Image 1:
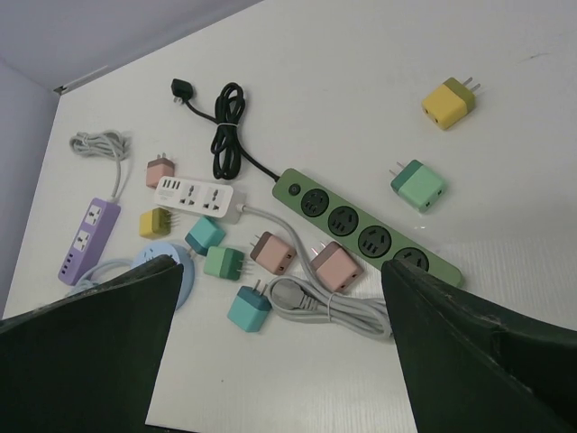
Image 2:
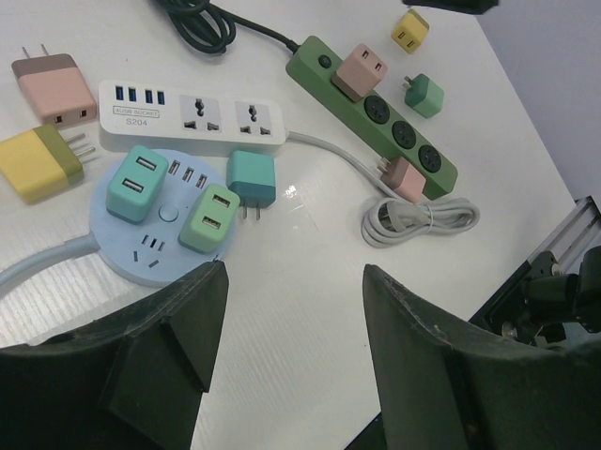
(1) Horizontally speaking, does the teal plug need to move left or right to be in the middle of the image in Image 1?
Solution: left
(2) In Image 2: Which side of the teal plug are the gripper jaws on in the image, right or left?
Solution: right
